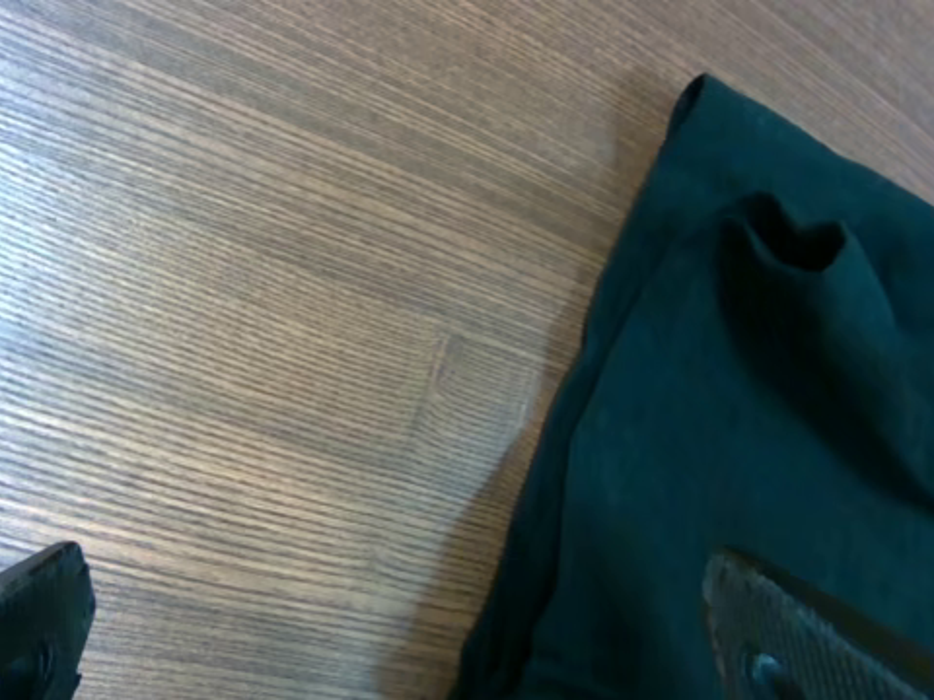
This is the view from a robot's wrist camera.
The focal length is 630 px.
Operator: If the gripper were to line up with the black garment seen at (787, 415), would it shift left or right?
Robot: Looks like right.
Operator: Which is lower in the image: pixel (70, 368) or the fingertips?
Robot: The fingertips are lower in the image.
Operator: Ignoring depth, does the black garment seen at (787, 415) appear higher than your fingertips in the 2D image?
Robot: Yes.
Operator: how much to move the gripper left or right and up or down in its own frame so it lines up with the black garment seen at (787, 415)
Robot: You'd move 6.3 in right and 2.6 in down.
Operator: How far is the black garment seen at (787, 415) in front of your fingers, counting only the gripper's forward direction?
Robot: 6.0 in forward.
